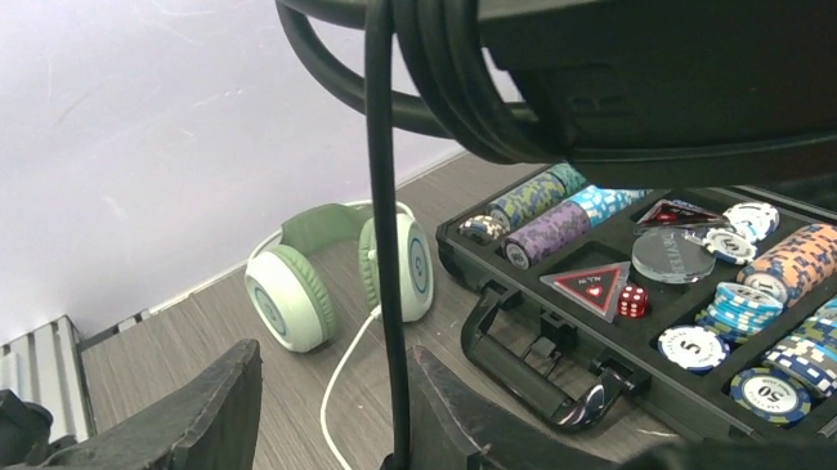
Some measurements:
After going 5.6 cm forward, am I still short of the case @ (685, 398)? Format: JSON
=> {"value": true}
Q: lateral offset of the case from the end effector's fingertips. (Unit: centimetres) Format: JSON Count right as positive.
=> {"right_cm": 22.2}
